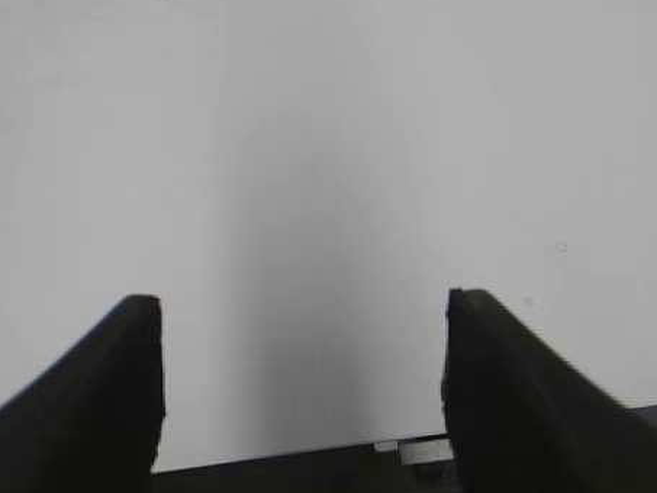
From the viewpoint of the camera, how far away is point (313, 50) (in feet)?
1.35

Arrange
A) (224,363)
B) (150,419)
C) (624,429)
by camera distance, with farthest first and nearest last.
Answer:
(224,363), (150,419), (624,429)

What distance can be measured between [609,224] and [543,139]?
59mm

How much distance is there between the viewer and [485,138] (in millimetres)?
404

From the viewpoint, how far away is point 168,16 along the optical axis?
409 mm

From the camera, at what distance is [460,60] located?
417 mm

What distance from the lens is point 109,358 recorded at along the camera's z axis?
9.5 cm

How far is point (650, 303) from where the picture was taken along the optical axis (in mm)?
386

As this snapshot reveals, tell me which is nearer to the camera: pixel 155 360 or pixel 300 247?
pixel 155 360

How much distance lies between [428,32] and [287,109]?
0.326ft

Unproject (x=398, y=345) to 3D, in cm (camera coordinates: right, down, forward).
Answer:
(3.5, 5.0, 36.9)

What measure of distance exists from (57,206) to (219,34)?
13.5 cm

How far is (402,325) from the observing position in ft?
1.22

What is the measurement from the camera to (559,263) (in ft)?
1.27

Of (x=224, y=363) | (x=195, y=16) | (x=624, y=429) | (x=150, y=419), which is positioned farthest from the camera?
(x=195, y=16)

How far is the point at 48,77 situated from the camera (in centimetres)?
39.2

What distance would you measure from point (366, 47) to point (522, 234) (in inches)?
5.54

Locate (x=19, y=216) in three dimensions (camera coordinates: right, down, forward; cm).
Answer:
(-16.1, -1.6, 37.0)

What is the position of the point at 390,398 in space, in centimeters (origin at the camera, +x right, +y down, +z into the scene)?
(3.1, 7.5, 36.1)

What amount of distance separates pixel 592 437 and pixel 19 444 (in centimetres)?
6.1

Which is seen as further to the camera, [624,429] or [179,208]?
[179,208]

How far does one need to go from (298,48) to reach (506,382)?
1.140ft
